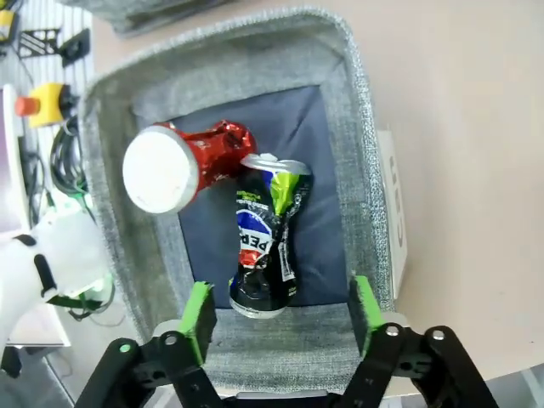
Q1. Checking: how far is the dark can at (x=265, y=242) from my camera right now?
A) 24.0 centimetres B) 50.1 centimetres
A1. A) 24.0 centimetres

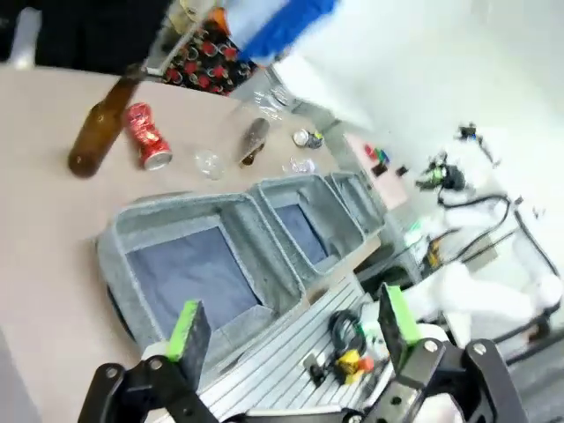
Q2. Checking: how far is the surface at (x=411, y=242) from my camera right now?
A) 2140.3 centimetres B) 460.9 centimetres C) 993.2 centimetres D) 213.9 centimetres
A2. D) 213.9 centimetres

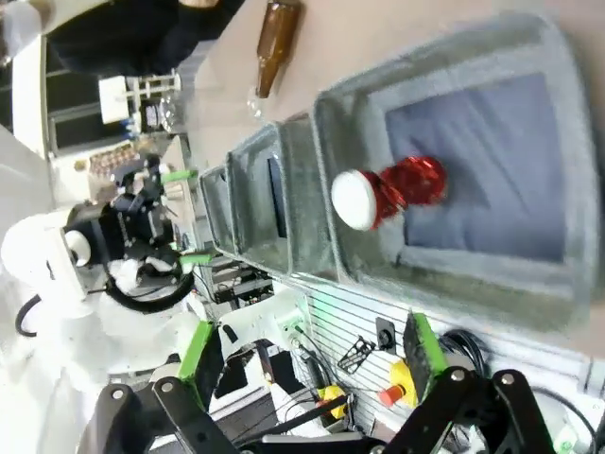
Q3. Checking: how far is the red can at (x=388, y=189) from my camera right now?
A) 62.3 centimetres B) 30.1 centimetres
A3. B) 30.1 centimetres

